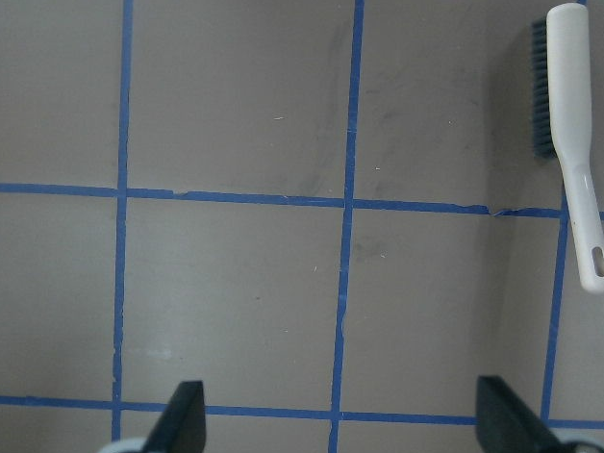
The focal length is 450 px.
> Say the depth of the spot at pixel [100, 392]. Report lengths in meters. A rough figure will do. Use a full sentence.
From the lens, the spot at pixel [100, 392] is about 0.50 m away.
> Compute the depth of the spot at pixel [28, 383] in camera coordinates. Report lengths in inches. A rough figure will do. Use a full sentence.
Along the camera's viewing axis, the spot at pixel [28, 383] is 20 in out.
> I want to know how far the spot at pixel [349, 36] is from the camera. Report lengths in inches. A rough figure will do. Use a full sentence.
Seen from the camera, the spot at pixel [349, 36] lies at a depth of 19 in.
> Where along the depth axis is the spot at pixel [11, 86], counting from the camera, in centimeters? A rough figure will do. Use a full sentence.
Looking through the camera, the spot at pixel [11, 86] is about 47 cm away.
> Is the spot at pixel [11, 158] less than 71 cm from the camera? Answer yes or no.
yes
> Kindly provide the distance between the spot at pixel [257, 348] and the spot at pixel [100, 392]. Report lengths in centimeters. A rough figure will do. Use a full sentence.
The actual distance between the spot at pixel [257, 348] and the spot at pixel [100, 392] is close to 18 cm.
